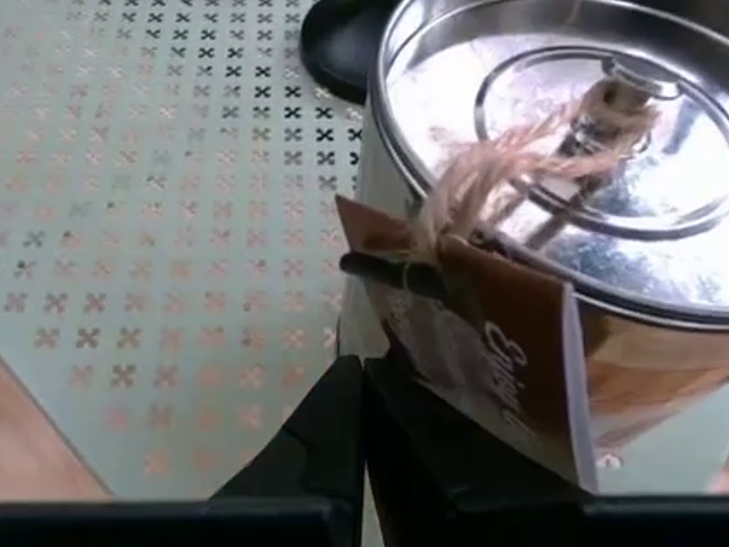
I want to know how far the hanging brown tag at (454, 376) is from the camera. Reply in plain English.
Looking through the camera, the hanging brown tag at (454, 376) is about 85 mm away.
Between the spot at (149, 35) and the hanging brown tag at (454, 376), how far is it? Reply in plain English.
The 3D distance between the hanging brown tag at (454, 376) and the spot at (149, 35) comes to 201 mm.
Find the real distance, not the image one, between the spot at (26, 128) and the spot at (355, 480). Reply in plain English.
The estimated distance from the spot at (355, 480) to the spot at (26, 128) is 187 mm.
Estimate the distance from the camera to the spot at (108, 75). Reply in plain English.
The spot at (108, 75) sits 206 mm from the camera.
closer to camera: the spot at (149, 35) or the spot at (355, 480)? Reply in plain English.
Checking the spot at (149, 35) against the spot at (355, 480), the one with less depth is the spot at (355, 480).
Can you estimate how far the spot at (577, 213) is from the spot at (558, 450)? Reply in plain English.
The spot at (577, 213) lies at a distance from the spot at (558, 450) of about 34 mm.
Estimate the camera's range to the spot at (232, 397). Reply in plain English.
The spot at (232, 397) is at a depth of 142 mm.
what's the real distance the spot at (232, 397) to the spot at (108, 75)
Reply in plain English.
The Euclidean distance from the spot at (232, 397) to the spot at (108, 75) measures 139 mm.
